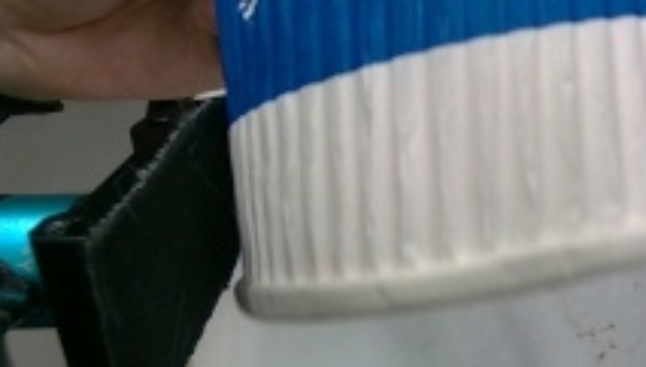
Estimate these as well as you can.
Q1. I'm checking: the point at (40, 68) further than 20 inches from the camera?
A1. Nope

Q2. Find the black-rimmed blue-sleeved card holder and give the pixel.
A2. The camera can't see the black-rimmed blue-sleeved card holder from here.

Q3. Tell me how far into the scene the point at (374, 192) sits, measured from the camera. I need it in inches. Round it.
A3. It's about 3 inches away.

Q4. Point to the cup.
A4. (483, 171)

